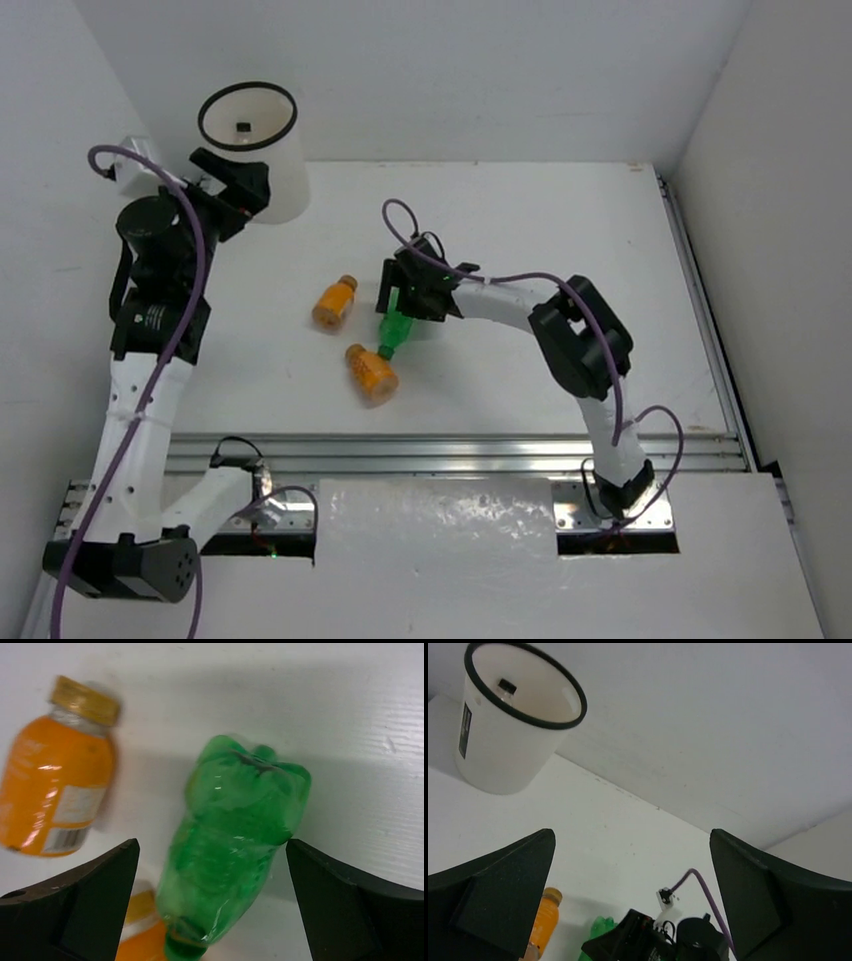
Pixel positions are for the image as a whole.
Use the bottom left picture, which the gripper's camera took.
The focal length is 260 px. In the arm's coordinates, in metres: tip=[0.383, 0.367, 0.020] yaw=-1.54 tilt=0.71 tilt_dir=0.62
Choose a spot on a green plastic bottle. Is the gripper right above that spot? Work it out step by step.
Green plastic bottle: pixel (232, 841)
Where the gripper would land: (211, 844)
Gap right in the picture: about 0.019 m
Gap up in the picture: about 0.012 m
Picture right, in the arm's axes = (cos(yaw), sin(yaw)) = (cos(-1.54), sin(-1.54)) = (0.031, -1.000)
Picture up, in the arm's axes = (-sin(yaw), cos(yaw)) = (1.000, 0.031)
Move = gap right * picture right + gap up * picture up = 0.019 * (0.031, -1.000) + 0.012 * (1.000, 0.031) = (0.013, -0.019) m
Goal = tip + move = (0.383, 0.367) + (0.013, -0.019) = (0.396, 0.348) m
Distance to move = sqrt(0.013^2 + (-0.019)^2) = 0.023 m
Lined up (within 0.02 m)? 0.023 >= 0.02, so no
